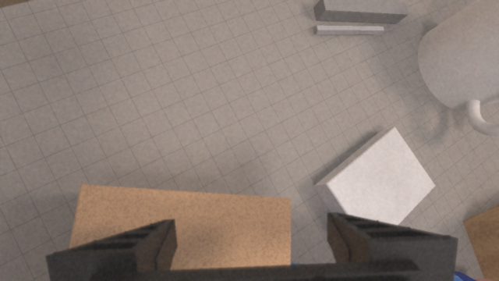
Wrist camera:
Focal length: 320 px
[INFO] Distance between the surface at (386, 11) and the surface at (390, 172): 14.3 centimetres
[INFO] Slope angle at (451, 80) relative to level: 90 degrees
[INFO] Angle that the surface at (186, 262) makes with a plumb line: 90 degrees
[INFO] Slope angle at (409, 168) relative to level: 0 degrees
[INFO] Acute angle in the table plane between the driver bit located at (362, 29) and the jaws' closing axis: 8 degrees
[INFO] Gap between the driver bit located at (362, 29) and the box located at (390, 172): 8.7 centimetres
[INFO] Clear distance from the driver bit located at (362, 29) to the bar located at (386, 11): 0.5 centimetres
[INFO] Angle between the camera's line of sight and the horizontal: 68 degrees
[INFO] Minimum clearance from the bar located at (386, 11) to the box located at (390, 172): 10.1 centimetres
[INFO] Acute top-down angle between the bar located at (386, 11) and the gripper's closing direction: 7 degrees
